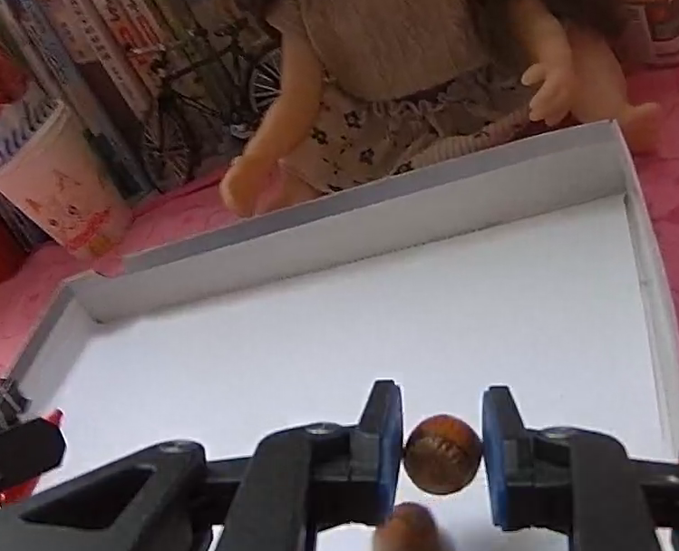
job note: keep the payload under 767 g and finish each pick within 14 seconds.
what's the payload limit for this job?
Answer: the payload has to stay under 767 g.
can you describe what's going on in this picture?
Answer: a black gripper is holding a round brown nut over a shallow white tray, with another brown thing just below it. behind the tray there's a doll in a patterned skirt, a little model bicycle, a pale cup and a row of books. it all sits on a pink cloth.
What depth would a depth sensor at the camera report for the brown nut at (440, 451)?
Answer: That's 5.0 inches.
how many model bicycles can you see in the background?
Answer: there's one model bicycle.
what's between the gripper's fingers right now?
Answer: a round brown nut
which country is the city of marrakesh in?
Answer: marrakesh is in morocco.
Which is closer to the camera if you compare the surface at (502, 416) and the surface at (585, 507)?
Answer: The surface at (585, 507) is closer to the camera.
